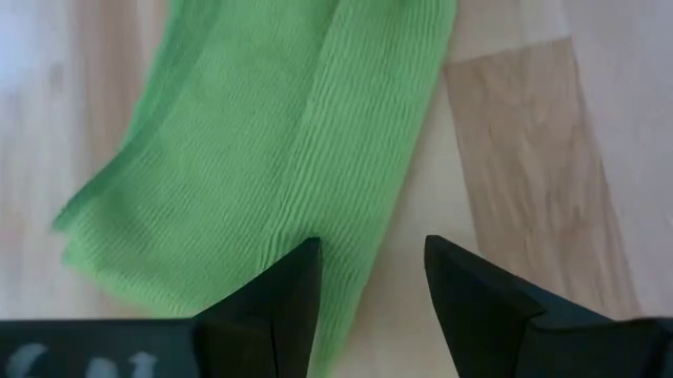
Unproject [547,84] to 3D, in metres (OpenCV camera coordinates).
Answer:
(0.074, -0.038, 0.120)

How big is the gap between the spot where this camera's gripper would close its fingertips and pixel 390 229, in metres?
0.020

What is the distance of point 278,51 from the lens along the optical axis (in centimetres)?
13.6

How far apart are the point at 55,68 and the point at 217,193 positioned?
0.363ft

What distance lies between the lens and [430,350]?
0.120 meters

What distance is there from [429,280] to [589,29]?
0.347 ft

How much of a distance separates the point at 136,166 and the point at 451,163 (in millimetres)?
127

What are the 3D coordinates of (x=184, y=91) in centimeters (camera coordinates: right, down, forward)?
(-6.5, -4.2, 14.3)

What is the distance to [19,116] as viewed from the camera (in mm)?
165

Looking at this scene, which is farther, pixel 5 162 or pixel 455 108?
pixel 5 162

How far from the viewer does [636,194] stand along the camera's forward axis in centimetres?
11.2

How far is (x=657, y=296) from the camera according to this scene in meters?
0.109

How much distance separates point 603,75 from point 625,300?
77mm

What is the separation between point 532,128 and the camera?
0.120 meters

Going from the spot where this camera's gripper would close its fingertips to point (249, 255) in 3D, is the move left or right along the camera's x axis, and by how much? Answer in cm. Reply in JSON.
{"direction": "left", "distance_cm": 4.5}

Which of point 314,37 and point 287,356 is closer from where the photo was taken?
point 287,356

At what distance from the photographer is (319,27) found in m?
0.133

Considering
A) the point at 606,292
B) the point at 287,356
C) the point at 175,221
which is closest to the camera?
the point at 287,356

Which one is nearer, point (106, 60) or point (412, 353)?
point (412, 353)

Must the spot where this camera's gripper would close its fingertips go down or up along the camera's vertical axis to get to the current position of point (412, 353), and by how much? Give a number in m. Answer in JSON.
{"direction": "down", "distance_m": 0.039}

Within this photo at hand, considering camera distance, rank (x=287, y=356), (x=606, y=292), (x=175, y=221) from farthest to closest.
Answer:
(x=175, y=221) → (x=606, y=292) → (x=287, y=356)

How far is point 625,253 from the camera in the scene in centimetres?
11.1

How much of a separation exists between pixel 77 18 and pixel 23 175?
0.263ft

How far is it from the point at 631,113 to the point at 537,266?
0.061m

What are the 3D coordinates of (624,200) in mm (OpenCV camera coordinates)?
(95, 3, 113)

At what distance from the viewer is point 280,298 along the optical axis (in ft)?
0.215

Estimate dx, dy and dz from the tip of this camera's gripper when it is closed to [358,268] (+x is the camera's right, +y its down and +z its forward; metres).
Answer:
(-0.004, 0.007, 0.008)
